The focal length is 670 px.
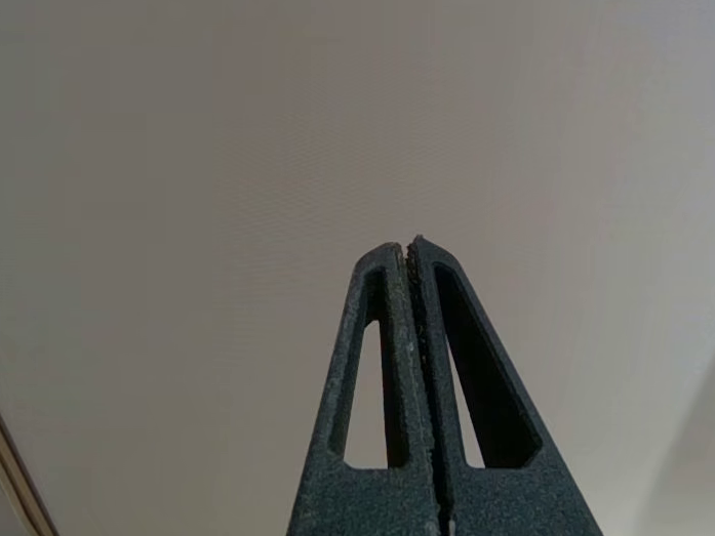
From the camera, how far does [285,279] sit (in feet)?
1.958

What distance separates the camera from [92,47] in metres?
0.497

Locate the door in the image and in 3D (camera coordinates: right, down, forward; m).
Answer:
(303, 120), at (-0.041, -0.111, 0.514)

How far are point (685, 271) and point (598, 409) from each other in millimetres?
169

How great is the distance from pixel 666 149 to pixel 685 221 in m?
0.068

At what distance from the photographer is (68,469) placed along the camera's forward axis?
0.783 m

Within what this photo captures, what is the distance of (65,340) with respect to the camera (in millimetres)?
666

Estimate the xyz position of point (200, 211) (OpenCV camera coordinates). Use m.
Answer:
(-0.132, -0.047, 0.566)

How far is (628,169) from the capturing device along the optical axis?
1.693ft

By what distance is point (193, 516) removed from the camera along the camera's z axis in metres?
0.806

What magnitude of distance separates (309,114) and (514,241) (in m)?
0.195

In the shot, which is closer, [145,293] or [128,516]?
[145,293]

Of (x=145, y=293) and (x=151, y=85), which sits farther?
(x=145, y=293)

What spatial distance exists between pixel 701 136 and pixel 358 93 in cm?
25.1

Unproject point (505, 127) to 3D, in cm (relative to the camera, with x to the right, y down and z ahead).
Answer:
(10.9, -10.3, 50.5)

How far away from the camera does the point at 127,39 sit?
49.2 centimetres

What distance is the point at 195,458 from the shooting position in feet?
2.444

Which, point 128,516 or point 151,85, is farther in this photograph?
point 128,516
